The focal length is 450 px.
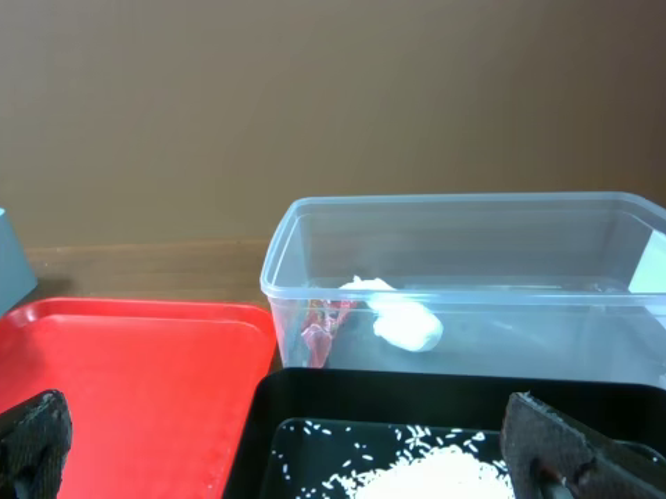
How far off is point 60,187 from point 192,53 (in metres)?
0.273

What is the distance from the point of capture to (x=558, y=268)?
462mm

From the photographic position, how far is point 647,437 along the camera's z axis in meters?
0.304

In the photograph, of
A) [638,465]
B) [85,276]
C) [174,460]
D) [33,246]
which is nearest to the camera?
[638,465]

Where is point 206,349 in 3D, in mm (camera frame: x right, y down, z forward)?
(-117, 92, 403)

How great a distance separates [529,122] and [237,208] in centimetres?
38.4

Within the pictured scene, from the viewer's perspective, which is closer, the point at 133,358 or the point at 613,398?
the point at 613,398

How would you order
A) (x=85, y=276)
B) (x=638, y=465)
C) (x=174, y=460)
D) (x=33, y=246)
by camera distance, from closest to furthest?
1. (x=638, y=465)
2. (x=174, y=460)
3. (x=85, y=276)
4. (x=33, y=246)

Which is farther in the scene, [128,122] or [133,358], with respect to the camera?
[128,122]

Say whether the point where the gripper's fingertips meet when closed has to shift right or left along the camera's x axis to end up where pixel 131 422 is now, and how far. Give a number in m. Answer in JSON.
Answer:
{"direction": "left", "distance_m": 0.143}

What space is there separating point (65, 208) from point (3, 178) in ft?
0.313

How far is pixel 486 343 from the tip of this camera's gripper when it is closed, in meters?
0.234

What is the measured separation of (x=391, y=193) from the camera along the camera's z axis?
608 mm

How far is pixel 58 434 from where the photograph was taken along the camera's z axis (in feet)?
0.279

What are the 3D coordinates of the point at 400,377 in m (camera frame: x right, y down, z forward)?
(0.045, 0.087, 0.312)

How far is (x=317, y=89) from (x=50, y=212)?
0.422 meters

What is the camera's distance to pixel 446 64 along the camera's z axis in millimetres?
538

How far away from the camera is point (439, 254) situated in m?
0.463

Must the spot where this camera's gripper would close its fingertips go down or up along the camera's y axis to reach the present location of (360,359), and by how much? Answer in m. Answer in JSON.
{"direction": "down", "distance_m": 0.042}

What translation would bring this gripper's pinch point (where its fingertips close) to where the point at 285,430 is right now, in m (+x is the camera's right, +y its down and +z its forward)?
(-0.024, 0.095, 0.227)

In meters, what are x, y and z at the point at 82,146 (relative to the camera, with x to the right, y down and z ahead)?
(-0.338, -0.140, 0.574)

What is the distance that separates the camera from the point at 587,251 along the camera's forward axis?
45.3 centimetres

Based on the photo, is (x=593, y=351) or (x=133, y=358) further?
(x=133, y=358)

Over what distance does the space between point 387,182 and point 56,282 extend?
44.3 cm

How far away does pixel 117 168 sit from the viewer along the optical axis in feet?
1.932

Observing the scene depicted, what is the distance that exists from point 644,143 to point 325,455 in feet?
1.779

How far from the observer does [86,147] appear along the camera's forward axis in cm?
57.5
